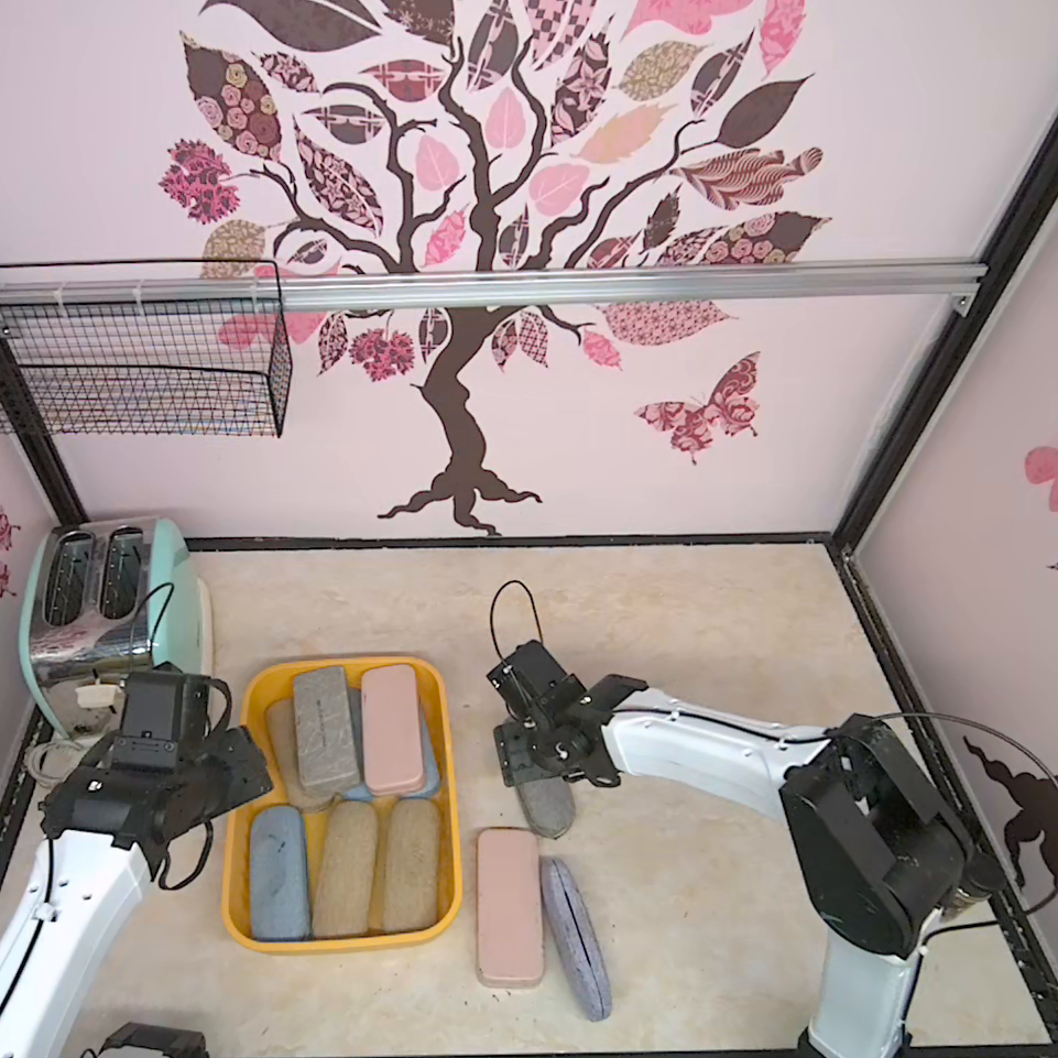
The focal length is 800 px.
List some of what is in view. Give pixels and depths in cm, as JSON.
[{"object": "lavender glasses case", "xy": [570, 920], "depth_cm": 81.2}, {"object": "beige glasses case in tray", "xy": [408, 868], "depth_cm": 86.8}, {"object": "blue glasses case", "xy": [358, 793], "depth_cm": 92.0}]
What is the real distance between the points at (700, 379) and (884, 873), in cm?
77.1
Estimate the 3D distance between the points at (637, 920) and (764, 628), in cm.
48.3
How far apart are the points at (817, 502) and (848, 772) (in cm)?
83.1
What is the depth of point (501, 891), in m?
0.861
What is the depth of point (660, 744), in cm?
62.1
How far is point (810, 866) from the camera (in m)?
0.518
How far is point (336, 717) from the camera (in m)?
0.949
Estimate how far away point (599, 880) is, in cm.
90.0
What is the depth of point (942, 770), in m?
1.047
